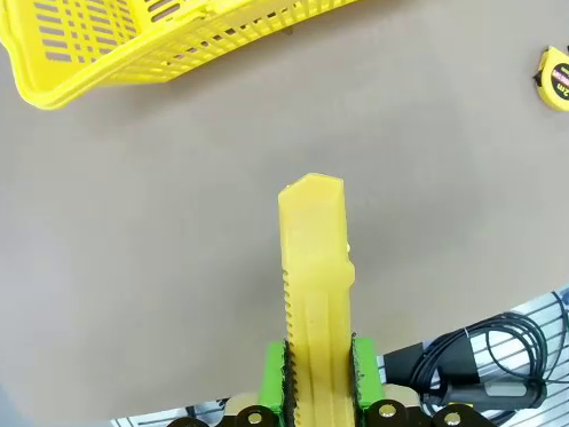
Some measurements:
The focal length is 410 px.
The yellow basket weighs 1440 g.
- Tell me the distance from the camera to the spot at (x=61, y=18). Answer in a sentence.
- In this image, the depth of the spot at (x=61, y=18) is roughly 27.7 cm.
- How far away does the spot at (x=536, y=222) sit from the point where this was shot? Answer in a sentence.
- From the viewpoint of this photo, the spot at (x=536, y=222) is 38.3 cm away.
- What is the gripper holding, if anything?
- It is holding a long yellow plastic piece with small notches along one edge.
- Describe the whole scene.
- A gripper with green and black parts reaches in from the bottom over a plain grey-beige surface, with a long yellow plastic piece between its jaws. A yellow basket with slotted holes is at the top left, and a yellow and black tape measure is at the right edge. Coiled black cable lies near the bottom right.
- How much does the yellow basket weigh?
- The yellow basket weighs 1440 g.
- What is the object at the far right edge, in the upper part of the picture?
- A yellow and black tape measure
